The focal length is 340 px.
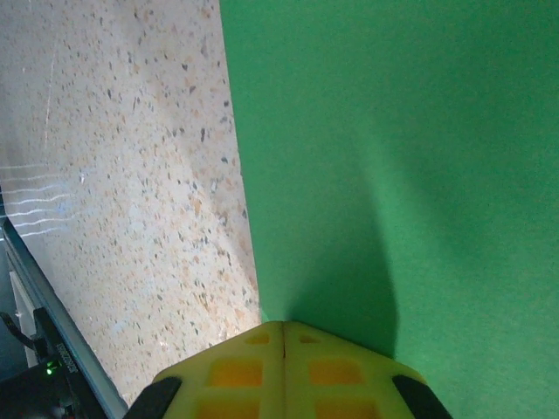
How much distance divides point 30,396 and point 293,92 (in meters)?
0.351

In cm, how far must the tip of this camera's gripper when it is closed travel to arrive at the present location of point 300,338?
1.5

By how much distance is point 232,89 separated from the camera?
0.091 meters

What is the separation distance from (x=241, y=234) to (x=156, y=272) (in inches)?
2.62

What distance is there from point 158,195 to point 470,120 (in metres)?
0.112

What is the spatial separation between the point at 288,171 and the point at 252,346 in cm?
4.1

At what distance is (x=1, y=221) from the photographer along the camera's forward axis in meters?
0.480

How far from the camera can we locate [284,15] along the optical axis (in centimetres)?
7.4

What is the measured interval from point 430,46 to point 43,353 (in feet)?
1.421

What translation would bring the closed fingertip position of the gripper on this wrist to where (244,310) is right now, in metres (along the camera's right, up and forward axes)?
(-0.013, 0.004, 0.015)

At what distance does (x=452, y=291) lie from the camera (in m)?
0.063

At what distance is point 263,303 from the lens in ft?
0.324

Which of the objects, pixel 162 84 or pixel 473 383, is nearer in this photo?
pixel 473 383

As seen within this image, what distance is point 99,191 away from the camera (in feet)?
0.597

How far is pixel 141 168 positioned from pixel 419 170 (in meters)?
0.114

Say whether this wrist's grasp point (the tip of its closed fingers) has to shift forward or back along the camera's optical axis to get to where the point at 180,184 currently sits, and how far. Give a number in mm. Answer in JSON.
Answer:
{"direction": "forward", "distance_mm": 28}

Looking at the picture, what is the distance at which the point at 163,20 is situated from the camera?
11.0 centimetres

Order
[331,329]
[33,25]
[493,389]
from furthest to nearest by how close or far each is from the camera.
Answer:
[33,25], [331,329], [493,389]

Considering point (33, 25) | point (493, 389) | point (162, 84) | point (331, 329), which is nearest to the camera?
point (493, 389)

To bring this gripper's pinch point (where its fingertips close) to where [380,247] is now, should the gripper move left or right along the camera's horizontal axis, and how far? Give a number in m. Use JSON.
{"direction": "right", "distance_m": 0.019}

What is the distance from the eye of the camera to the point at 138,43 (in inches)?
4.86

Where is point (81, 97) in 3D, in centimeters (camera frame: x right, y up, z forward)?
(-10.3, 6.0, 17.5)

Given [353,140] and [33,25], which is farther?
[33,25]

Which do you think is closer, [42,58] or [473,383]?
[473,383]

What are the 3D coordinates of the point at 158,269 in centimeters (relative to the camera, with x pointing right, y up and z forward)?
(-5.3, -2.4, 14.7)

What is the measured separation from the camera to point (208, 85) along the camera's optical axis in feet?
0.327

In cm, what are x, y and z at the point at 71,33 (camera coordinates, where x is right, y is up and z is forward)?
(-10.5, 9.0, 16.9)
